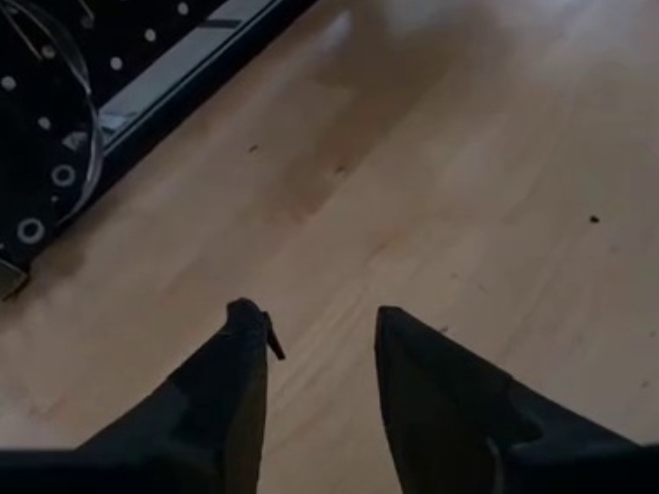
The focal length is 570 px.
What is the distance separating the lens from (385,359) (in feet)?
0.331

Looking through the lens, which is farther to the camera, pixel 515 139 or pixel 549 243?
pixel 515 139

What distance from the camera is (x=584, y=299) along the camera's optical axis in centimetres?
19.5

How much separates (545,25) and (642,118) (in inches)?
3.70

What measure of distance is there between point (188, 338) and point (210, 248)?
56 mm

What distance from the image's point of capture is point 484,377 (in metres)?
0.079

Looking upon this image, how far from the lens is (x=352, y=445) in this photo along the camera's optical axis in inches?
7.48

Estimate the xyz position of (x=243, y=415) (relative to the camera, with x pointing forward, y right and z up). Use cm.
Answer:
(7.1, -1.1, -2.1)

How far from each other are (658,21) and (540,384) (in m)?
0.191

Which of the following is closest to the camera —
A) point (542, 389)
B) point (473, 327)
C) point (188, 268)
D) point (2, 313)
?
point (542, 389)

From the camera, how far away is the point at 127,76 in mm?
381

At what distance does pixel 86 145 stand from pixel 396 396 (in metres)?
0.301

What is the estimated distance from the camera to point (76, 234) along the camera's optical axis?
1.165ft

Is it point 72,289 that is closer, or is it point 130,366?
point 130,366

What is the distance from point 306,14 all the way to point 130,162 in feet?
0.587

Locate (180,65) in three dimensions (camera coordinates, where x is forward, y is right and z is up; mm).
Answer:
(406, -110, 133)

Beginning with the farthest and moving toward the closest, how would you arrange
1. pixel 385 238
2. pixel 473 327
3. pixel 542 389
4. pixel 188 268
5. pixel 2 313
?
pixel 2 313 > pixel 188 268 > pixel 385 238 > pixel 473 327 > pixel 542 389

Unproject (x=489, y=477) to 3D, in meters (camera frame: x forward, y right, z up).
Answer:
(0.066, 0.018, -0.026)

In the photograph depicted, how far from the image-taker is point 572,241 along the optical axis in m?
0.212

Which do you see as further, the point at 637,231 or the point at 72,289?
the point at 72,289

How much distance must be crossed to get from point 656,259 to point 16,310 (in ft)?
1.051

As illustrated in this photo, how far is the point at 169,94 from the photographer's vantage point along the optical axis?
39.7 centimetres

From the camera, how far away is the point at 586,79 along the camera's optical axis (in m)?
0.266
